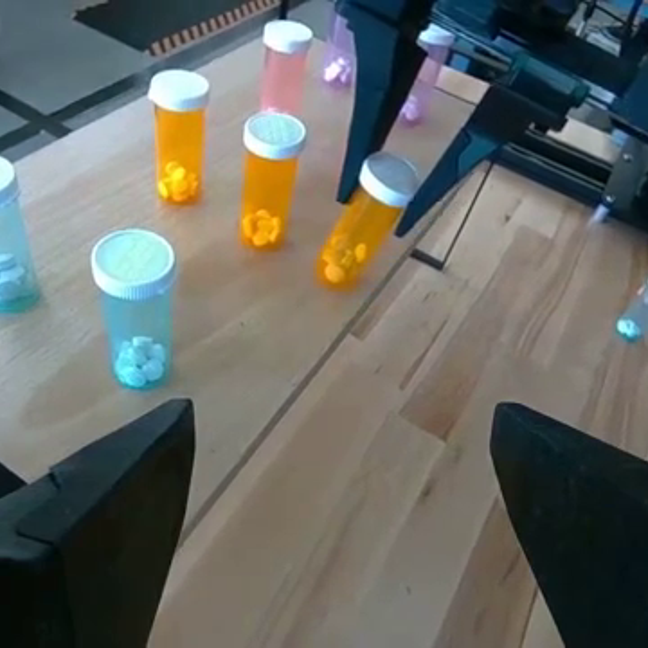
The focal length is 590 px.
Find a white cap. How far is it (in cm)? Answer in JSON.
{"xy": [132, 254], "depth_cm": 19.1}
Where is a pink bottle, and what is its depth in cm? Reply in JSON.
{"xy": [288, 35], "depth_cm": 32.1}
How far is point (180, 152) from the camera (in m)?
0.283
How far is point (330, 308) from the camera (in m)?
0.271
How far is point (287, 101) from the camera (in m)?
0.351
